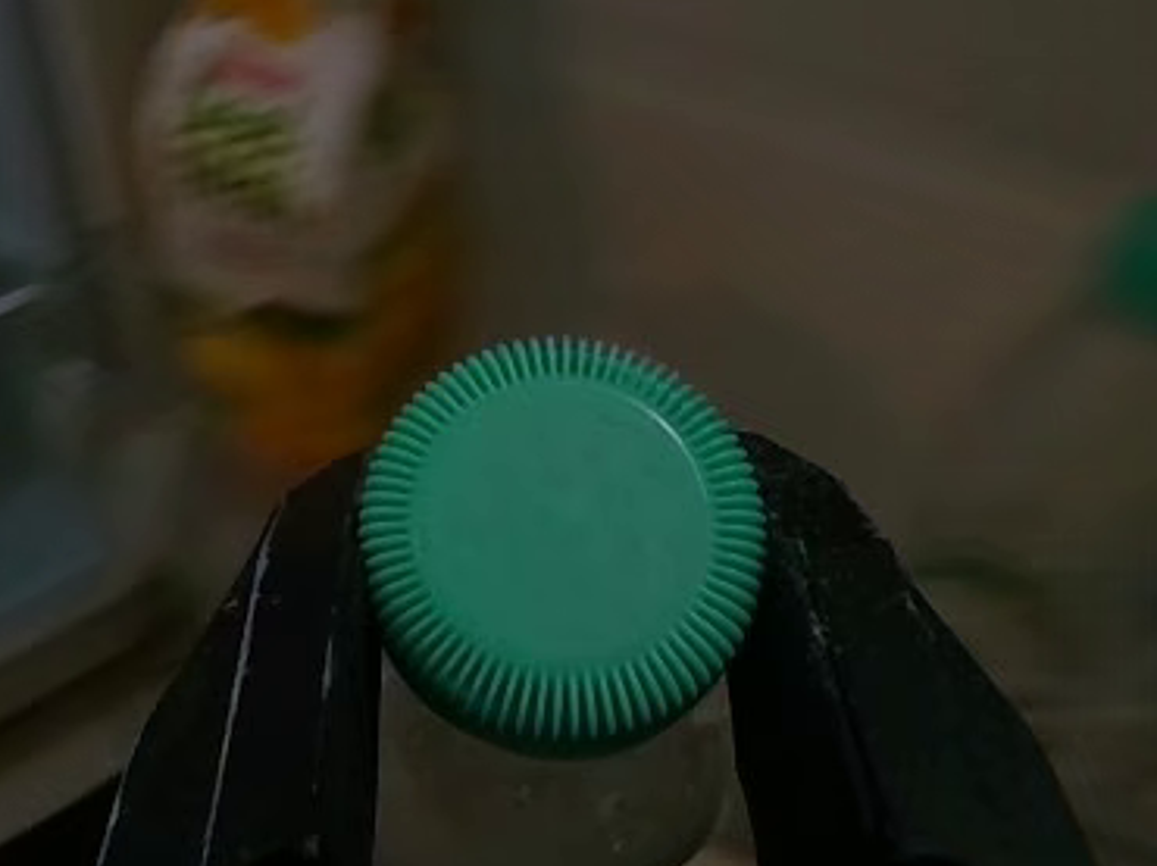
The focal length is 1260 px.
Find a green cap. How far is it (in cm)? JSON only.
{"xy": [558, 542], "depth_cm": 8.6}
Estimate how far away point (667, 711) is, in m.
0.081
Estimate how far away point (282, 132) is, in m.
0.328
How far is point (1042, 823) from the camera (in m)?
0.066
